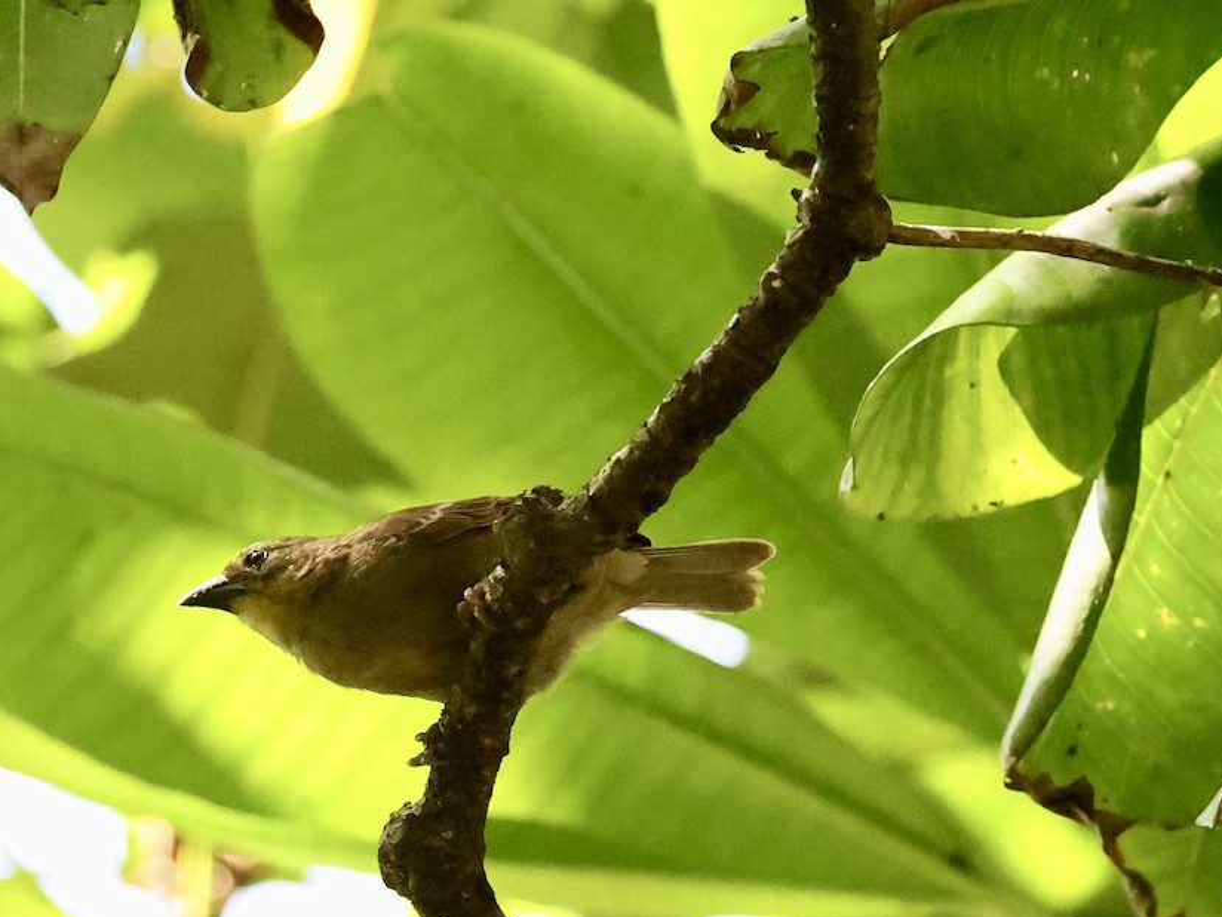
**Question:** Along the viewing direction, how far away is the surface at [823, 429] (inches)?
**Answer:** 30.6

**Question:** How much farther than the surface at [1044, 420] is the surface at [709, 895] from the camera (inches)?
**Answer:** 5.8

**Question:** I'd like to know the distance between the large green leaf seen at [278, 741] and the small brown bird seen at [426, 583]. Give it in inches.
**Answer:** 4.0

